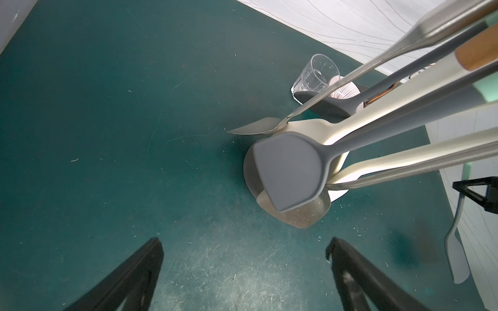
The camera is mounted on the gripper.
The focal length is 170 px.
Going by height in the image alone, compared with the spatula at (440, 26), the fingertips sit lower.
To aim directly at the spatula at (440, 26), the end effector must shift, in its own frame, up.
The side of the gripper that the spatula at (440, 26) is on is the right.
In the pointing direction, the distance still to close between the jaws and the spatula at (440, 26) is 2.7 inches.
